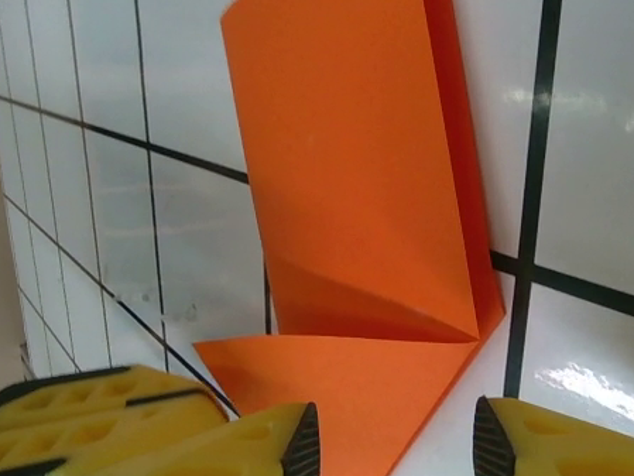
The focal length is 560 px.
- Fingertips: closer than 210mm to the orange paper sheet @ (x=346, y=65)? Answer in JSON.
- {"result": true}
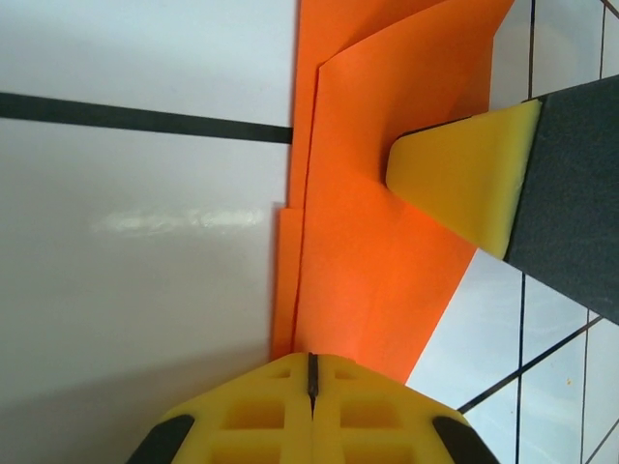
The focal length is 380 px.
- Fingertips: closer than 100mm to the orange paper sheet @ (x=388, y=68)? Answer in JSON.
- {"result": true}
